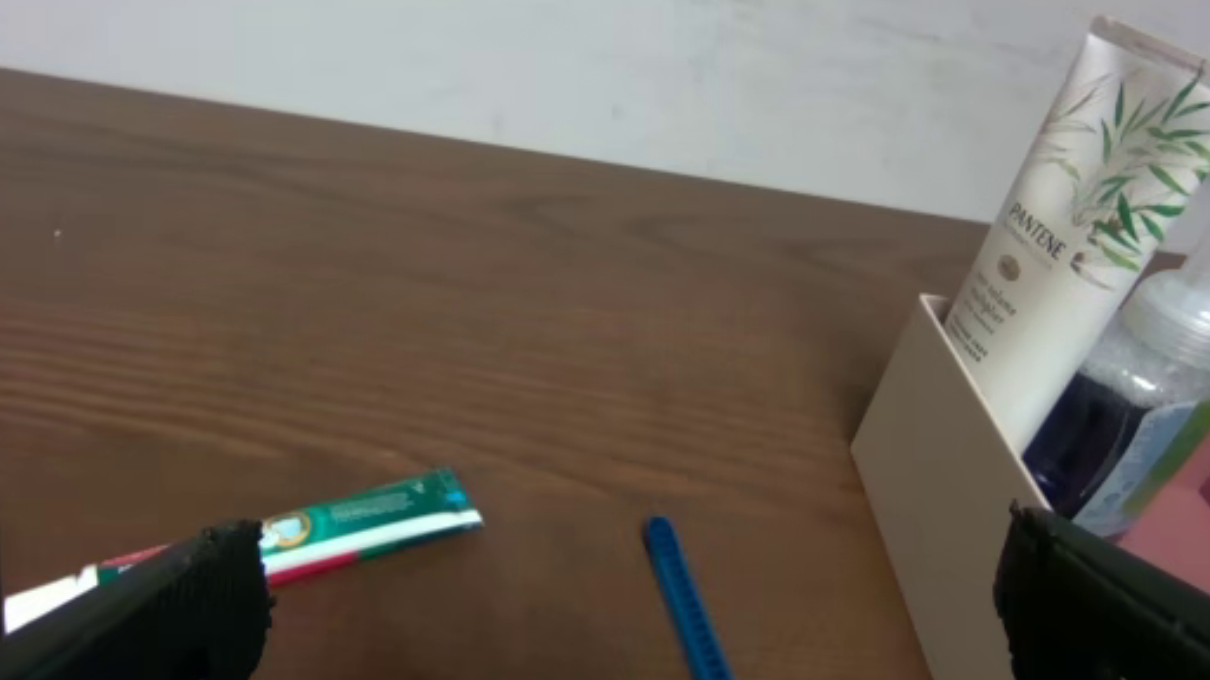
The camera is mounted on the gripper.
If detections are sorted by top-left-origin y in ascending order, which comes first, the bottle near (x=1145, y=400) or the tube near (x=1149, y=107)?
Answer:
the tube
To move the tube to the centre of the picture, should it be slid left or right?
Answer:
left
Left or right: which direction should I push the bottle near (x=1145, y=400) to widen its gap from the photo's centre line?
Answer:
right
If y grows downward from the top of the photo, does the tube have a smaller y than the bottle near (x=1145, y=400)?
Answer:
yes
